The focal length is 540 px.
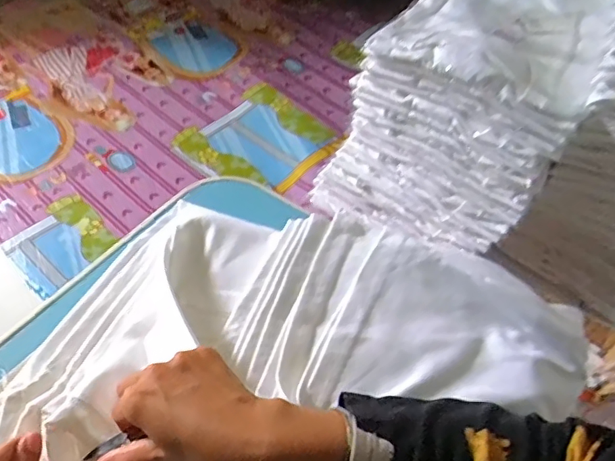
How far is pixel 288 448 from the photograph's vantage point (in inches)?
12.60

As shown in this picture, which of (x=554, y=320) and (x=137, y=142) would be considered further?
(x=137, y=142)

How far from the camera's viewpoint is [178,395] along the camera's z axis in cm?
33.6

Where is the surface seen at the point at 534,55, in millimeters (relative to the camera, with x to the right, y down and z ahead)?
(260, -199, 663)

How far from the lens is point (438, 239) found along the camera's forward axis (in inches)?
31.41

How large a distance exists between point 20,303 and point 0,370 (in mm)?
379

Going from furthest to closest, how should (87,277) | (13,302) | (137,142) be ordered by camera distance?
1. (137,142)
2. (13,302)
3. (87,277)

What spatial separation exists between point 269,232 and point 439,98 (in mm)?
307

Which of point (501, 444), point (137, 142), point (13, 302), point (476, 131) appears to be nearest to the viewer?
point (501, 444)

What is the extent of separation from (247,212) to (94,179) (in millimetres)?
444

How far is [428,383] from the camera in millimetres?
431

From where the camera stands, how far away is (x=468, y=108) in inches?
26.37

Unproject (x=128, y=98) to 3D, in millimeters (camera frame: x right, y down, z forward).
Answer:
(-356, -255, 1080)

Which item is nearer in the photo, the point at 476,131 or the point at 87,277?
the point at 87,277

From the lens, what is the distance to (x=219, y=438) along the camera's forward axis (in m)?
0.319

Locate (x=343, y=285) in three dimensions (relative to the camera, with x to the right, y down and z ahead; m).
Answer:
(0.031, 0.050, 0.474)

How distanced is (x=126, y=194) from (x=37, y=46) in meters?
0.492

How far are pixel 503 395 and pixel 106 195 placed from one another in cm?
72.2

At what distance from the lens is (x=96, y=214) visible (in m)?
0.882

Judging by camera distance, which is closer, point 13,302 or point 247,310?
point 247,310

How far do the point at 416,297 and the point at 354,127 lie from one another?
0.394 meters

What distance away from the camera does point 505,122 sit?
65.7cm

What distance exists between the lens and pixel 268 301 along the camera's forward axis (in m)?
0.453
